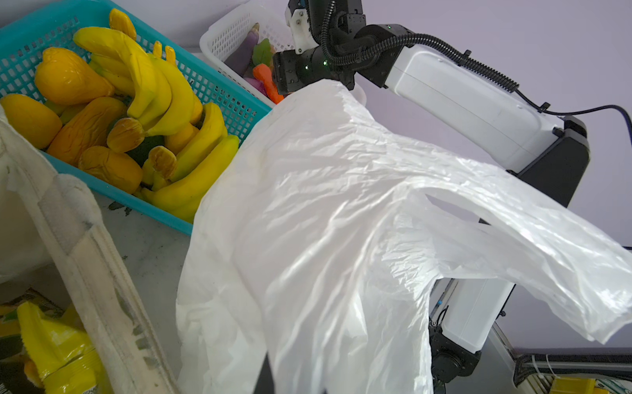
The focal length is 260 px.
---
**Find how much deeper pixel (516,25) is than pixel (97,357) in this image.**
About 34.0 centimeters

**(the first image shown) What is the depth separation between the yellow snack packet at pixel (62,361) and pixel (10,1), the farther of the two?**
About 14.8 centimeters

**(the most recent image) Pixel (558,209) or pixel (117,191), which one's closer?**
Pixel (558,209)

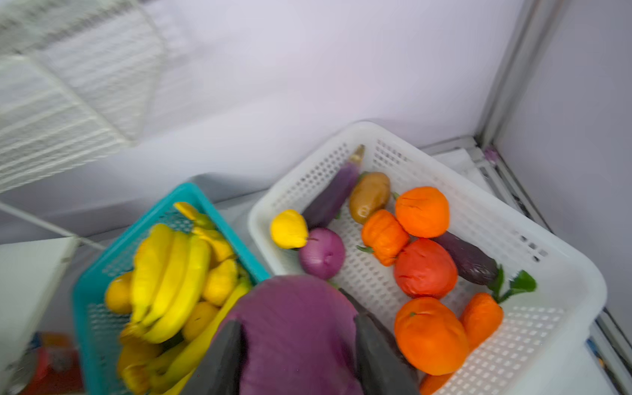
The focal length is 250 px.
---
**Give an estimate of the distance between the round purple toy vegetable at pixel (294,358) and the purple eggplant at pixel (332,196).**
About 36.7 centimeters

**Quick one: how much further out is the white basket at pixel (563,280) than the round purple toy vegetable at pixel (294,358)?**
About 21.1 centimeters

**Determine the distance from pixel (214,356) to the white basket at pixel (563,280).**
About 35.6 centimeters

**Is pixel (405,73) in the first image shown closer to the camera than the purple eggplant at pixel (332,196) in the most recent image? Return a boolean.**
True

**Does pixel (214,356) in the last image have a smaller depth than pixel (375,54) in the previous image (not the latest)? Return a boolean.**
True

